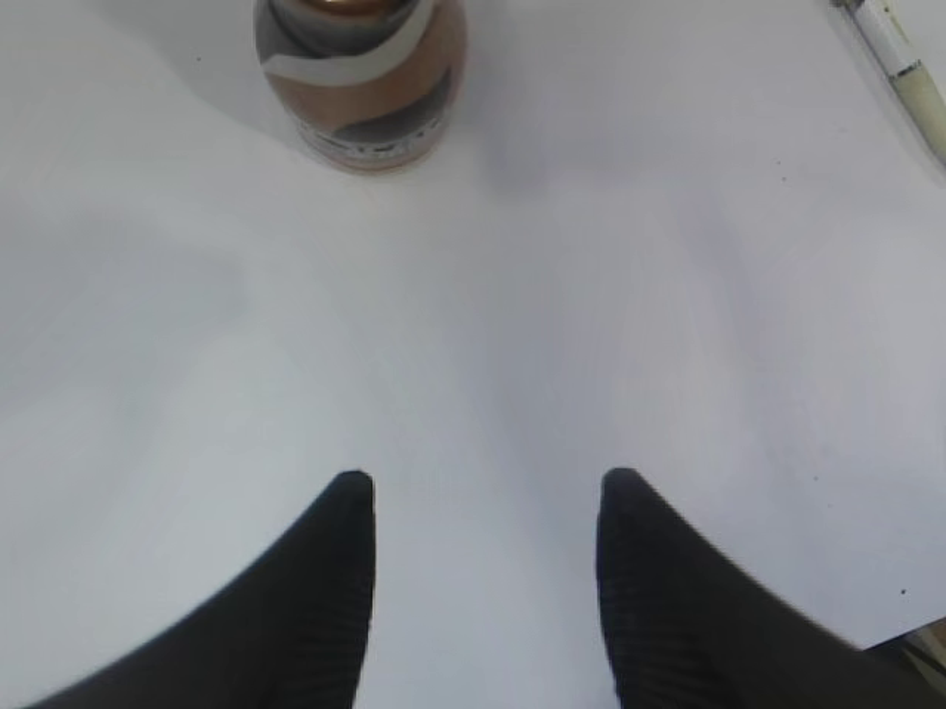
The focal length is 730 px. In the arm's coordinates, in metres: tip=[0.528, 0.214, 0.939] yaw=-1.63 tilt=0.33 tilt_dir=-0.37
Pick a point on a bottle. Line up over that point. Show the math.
Bottle: pixel (365, 73)
Where the gripper would land: (438, 388)
Offset right in the image ≈ -0.022 m
Offset up in the image ≈ 0.091 m
Image right, in the arm's axes = (cos(yaw), sin(yaw)) = (cos(-1.63), sin(-1.63)) = (-0.059, -0.998)
Image up, in the arm's axes = (-sin(yaw), cos(yaw)) = (0.998, -0.059)
Move = offset right · image right + offset up · image up = -0.022 · (-0.059, -0.998) + 0.091 · (0.998, -0.059) = (0.092, 0.017) m
New position = tip + move = (0.528, 0.214) + (0.092, 0.017) = (0.620, 0.231) m
Distance to move = √(0.092² + 0.017²) = 0.094 m
Lined up before the move (within 0.02 m)? 0.094 ≥ 0.02, so no
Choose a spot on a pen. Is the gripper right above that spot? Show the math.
Pen: pixel (911, 80)
Where the gripper would land: (438, 388)
Offset right in the image ≈ 0.187 m
Offset up in the image ≈ 0.123 m
Image right, in the arm's axes = (cos(yaw), sin(yaw)) = (cos(-1.63), sin(-1.63)) = (-0.059, -0.998)
Image up, in the arm's axes = (-sin(yaw), cos(yaw)) = (0.998, -0.059)
Move = offset right · image right + offset up · image up = 0.187 · (-0.059, -0.998) + 0.123 · (0.998, -0.059) = (0.112, -0.194) m
New position = tip + move = (0.528, 0.214) + (0.112, -0.194) = (0.640, 0.020) m
Distance to move = √(0.112² + (-0.194)²) = 0.224 m
Lined up (within 0.02 m)? 0.224 ≥ 0.02, so no
